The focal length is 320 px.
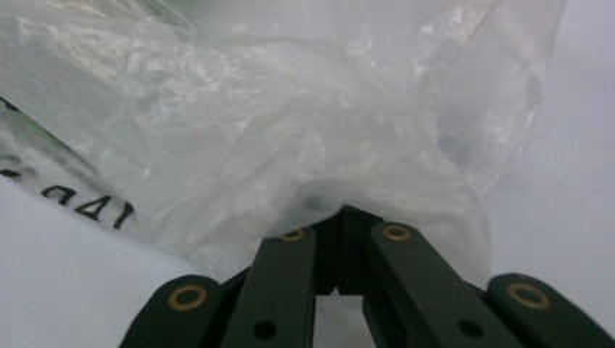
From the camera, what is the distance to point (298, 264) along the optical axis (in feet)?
0.204

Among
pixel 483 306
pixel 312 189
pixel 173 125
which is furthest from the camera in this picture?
pixel 173 125

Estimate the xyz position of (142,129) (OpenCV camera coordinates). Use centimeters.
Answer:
(-5.7, -1.5, 10.9)

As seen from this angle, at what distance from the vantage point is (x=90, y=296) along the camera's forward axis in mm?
115

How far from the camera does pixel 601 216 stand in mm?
121

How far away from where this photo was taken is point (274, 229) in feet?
0.246

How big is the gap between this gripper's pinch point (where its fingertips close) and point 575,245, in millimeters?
96

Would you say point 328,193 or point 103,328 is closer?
point 328,193

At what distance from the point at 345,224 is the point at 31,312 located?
124 millimetres

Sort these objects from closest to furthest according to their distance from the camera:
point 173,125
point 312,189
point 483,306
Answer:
point 483,306
point 312,189
point 173,125

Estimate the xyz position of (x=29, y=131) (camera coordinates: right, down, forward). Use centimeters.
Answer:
(-10.7, -1.6, 12.1)

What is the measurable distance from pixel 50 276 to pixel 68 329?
0.92 inches

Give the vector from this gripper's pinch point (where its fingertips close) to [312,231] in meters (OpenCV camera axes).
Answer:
(-0.007, 0.007, -0.037)

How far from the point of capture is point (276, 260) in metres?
0.063

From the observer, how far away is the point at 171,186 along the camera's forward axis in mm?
100

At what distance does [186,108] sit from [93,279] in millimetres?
74

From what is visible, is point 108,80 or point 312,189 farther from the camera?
point 108,80

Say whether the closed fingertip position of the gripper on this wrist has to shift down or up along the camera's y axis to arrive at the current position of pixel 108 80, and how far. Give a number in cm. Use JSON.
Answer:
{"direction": "up", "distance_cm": 4.0}

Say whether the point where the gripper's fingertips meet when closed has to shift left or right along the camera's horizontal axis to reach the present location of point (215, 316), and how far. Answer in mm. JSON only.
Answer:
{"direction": "left", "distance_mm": 24}

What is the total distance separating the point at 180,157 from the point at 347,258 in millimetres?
63

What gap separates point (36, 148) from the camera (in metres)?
0.120

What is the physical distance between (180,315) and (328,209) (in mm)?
44

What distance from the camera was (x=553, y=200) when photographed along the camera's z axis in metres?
0.126

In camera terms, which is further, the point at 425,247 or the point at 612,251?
the point at 612,251

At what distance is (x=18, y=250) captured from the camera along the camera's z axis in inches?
4.99

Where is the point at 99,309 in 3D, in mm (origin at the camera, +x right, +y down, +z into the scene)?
(-75, 49, 113)
